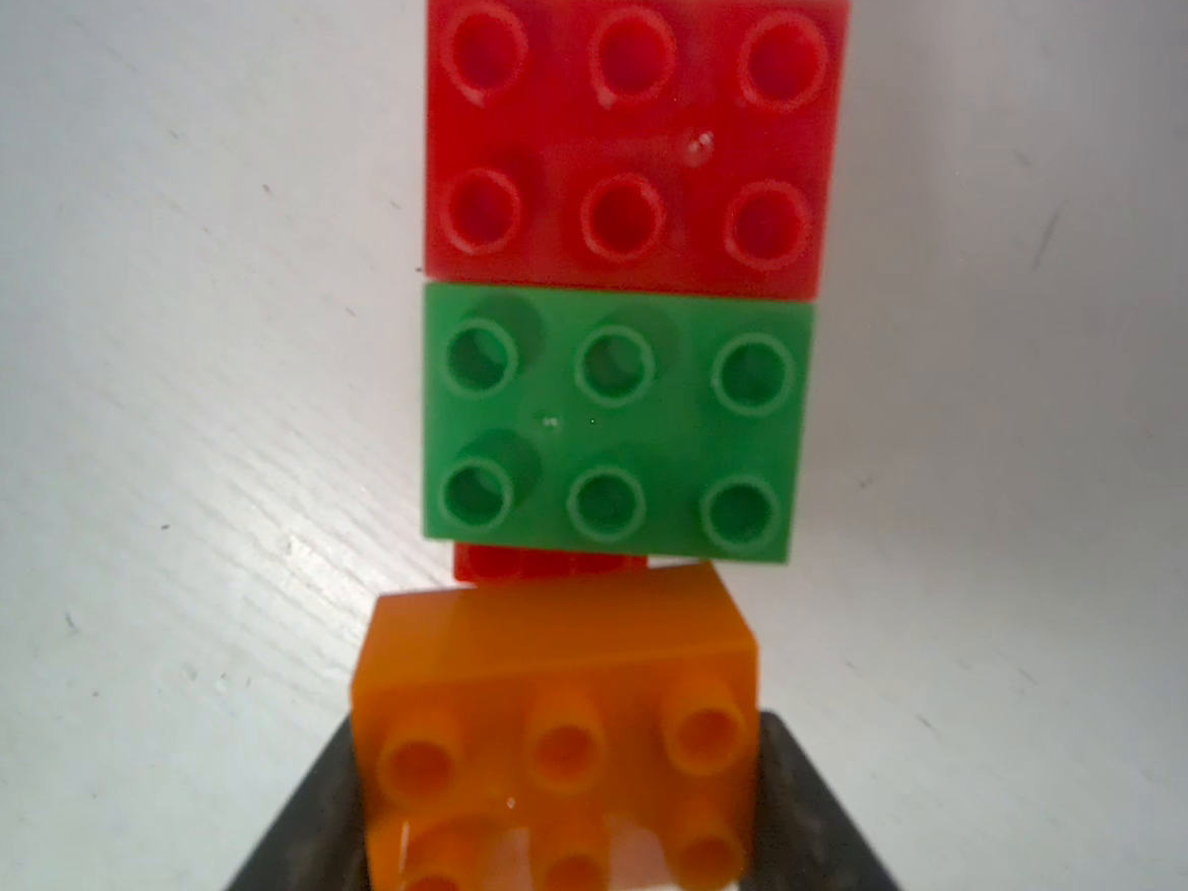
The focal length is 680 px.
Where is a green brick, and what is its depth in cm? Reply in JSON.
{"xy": [610, 406], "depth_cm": 8.0}
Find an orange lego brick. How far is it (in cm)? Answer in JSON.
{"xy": [549, 707], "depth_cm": 7.1}
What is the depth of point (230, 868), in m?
0.144
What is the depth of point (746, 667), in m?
0.073
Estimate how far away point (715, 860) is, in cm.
7.6
